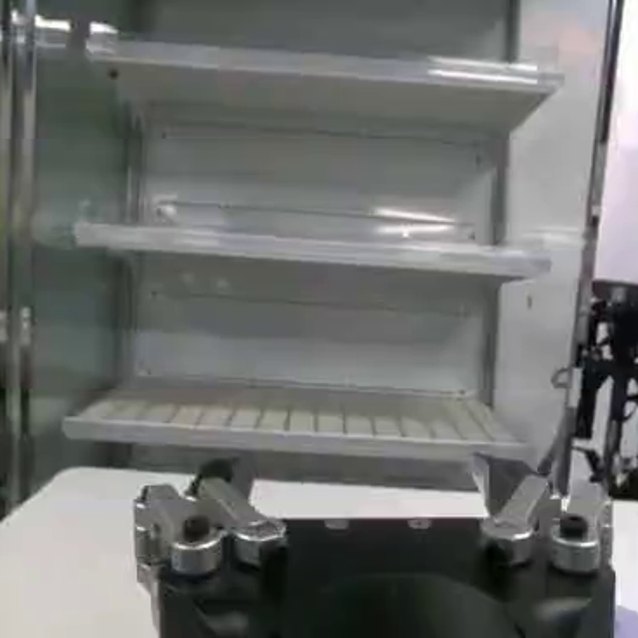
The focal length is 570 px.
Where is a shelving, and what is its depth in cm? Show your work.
Pixel: (479, 94)
Endpoints: (99, 65), (544, 99)
Apparent size = √((544 - 99)² + (99 - 65)²) = 446 px
Physical size ≈ 86.9 cm
Depth = focal length · physical size / apparent size = 570 · 86.9 / 446 = 111.1 cm
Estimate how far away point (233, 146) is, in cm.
141.1
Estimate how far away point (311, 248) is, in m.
1.065
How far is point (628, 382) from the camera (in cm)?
122.1
